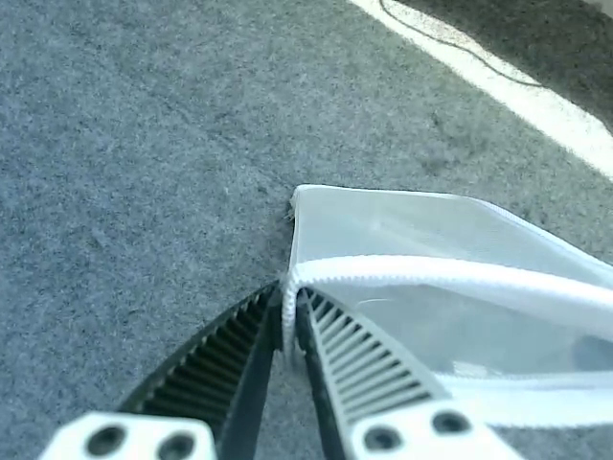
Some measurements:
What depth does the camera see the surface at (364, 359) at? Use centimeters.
Roughly 10 centimeters.
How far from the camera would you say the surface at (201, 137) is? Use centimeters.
Roughly 31 centimeters.
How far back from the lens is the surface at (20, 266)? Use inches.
Roughly 11 inches.
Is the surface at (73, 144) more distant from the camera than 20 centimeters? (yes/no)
Yes.
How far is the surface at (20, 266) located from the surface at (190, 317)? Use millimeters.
Roughly 115 millimeters.
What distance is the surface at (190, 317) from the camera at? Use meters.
Roughly 0.28 meters.
